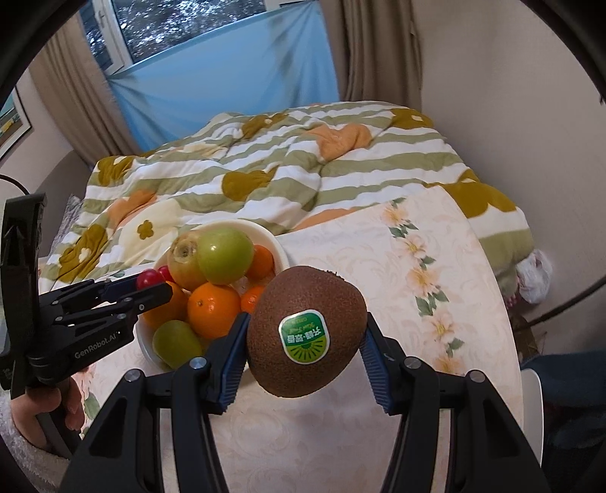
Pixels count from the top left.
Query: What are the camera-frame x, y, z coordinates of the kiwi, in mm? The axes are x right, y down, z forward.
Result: (1, 28, 84)
